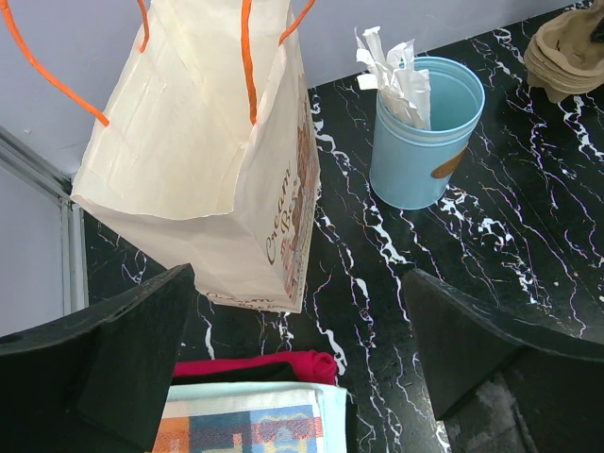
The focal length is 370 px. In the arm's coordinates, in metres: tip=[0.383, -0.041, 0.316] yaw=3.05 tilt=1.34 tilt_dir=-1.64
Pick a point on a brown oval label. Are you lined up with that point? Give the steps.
Brown oval label: at (449, 165)
Spot straight below the gripper: (329, 364)
Gap right in the picture ≈ 0.142 m
Gap up in the picture ≈ 0.202 m
Picture right, in the arm's axes = (cos(yaw), sin(yaw)) = (cos(3.05), sin(3.05)) = (-0.996, 0.091)
Picture up, in the arm's axes = (-sin(yaw), cos(yaw)) = (-0.091, -0.996)
Move = gap right × picture right + gap up × picture up = 0.142 × (-0.996, 0.091) + 0.202 × (-0.091, -0.996) = (-0.160, -0.188) m
Goal = tip + move = (0.383, -0.041) + (-0.160, -0.188) = (0.223, -0.229) m
Length of the move = √((-0.160)² + (-0.188)²) = 0.247 m
Lined up (within 0.02 m)? 0.247 ≥ 0.02, so no
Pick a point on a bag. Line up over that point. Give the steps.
Bag: at (204, 179)
Spot straight below the gripper: (329, 364)
Gap right in the picture ≈ -0.134 m
Gap up in the picture ≈ 0.191 m
Picture right, in the arm's axes = (cos(yaw), sin(yaw)) = (cos(3.05), sin(3.05)) = (-0.996, 0.091)
Picture up, in the arm's axes = (-sin(yaw), cos(yaw)) = (-0.091, -0.996)
Move = gap right × picture right + gap up × picture up = -0.134 × (-0.996, 0.091) + 0.191 × (-0.091, -0.996) = (0.116, -0.202) m
Goal = tip + move = (0.383, -0.041) + (0.116, -0.202) = (0.499, -0.243) m
Length of the move = √(0.116² + (-0.202)²) = 0.233 m
Already lined up (within 0.02 m)? 0.233 ≥ 0.02, so no
